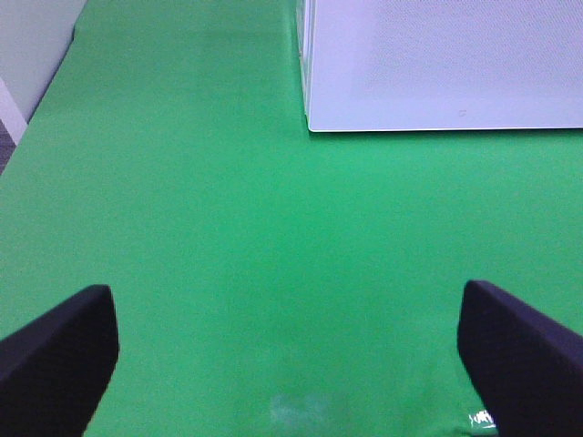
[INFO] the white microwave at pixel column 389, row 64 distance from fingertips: 16.4 in
